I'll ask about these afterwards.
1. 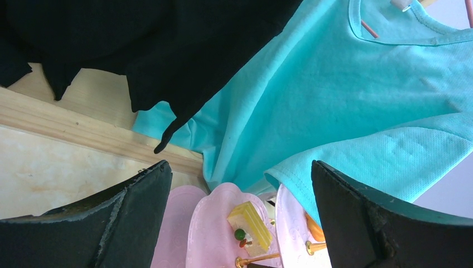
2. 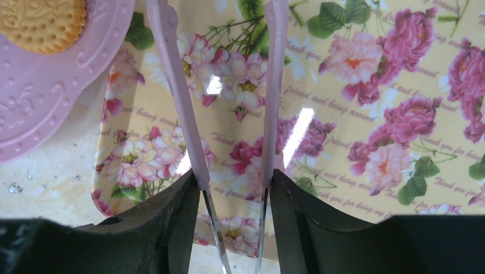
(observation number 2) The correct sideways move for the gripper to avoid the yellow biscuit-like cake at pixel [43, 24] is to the right.
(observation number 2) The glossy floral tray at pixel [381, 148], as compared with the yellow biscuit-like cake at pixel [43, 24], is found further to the right in the image.
